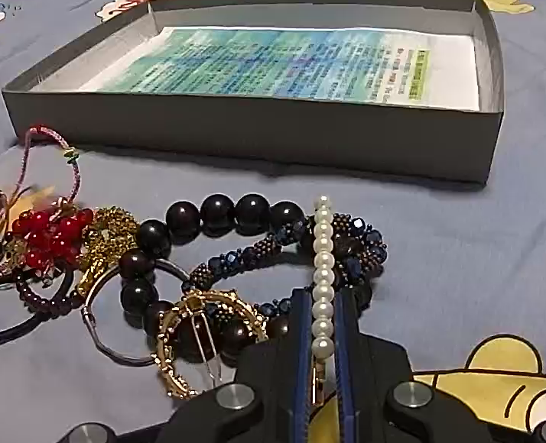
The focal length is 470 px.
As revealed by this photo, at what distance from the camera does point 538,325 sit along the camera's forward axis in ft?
0.445

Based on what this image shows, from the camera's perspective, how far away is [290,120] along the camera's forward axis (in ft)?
0.669

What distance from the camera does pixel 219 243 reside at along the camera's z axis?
0.191 metres

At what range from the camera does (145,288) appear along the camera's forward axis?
169 mm

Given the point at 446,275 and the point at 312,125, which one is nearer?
the point at 446,275

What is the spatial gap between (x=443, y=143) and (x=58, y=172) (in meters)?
0.201

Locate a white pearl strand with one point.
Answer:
[321, 255]

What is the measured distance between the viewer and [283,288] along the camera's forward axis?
16.9 centimetres

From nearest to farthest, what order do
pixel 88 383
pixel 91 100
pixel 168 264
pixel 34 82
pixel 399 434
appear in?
pixel 399 434 < pixel 88 383 < pixel 168 264 < pixel 91 100 < pixel 34 82

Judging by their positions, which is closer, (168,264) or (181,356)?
(181,356)

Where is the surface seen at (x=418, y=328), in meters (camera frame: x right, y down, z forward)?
(0.048, 0.036, 0.148)

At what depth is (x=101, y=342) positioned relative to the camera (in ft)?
0.550

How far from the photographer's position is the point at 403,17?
1.078 feet

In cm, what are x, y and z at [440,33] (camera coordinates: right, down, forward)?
(12.7, -14.5, 32.4)

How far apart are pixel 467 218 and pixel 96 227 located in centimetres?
16.0

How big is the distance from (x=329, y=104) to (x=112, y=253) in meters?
0.112

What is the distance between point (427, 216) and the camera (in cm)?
18.5

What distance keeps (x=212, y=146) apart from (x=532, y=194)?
0.504 feet
